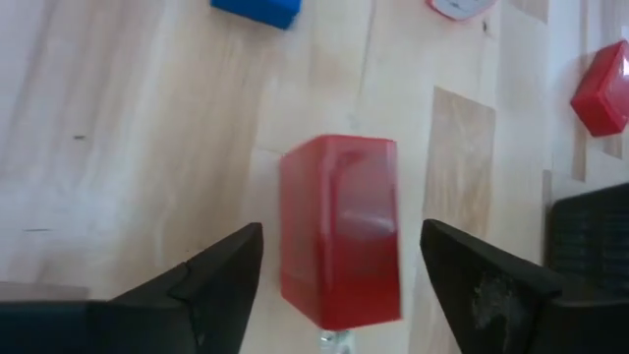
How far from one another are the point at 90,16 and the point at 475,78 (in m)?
0.190

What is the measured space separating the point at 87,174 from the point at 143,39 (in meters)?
0.053

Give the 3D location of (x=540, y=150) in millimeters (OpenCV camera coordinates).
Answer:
(146, -19, 207)

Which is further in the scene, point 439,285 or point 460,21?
point 460,21

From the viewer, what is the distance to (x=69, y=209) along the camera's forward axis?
0.105 meters

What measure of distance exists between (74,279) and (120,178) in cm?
3.6

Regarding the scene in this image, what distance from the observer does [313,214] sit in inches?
3.84

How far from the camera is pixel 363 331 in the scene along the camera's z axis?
144 millimetres

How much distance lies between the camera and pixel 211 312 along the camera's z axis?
67 millimetres

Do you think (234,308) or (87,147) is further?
(87,147)

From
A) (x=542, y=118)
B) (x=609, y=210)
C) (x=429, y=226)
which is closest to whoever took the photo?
(x=429, y=226)

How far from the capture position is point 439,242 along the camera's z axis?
92 millimetres

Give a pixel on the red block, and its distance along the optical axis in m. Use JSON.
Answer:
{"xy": [338, 231], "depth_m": 0.091}

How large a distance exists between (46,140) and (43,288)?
0.157 feet

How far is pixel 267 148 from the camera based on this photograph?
0.134 metres

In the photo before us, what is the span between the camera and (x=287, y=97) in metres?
0.139

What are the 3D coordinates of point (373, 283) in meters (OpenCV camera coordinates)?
(0.017, 0.030, 0.093)

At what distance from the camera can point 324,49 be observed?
14.9cm
